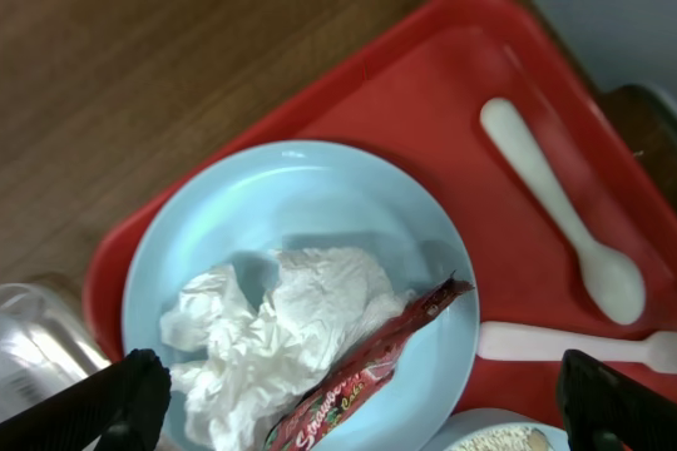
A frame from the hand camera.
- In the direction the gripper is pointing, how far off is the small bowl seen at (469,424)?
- 7.5 cm
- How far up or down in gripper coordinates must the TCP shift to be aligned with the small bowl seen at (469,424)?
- 11.5 cm down
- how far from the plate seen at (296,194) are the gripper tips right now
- 14.4 cm
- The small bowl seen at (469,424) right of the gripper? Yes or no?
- Yes
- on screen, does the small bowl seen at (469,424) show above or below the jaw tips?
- Below
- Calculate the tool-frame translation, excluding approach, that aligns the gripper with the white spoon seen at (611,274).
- 14.4 cm right, 5.6 cm down
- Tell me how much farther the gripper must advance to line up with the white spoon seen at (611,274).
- 12.8 cm
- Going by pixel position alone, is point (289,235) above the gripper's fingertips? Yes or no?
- Yes
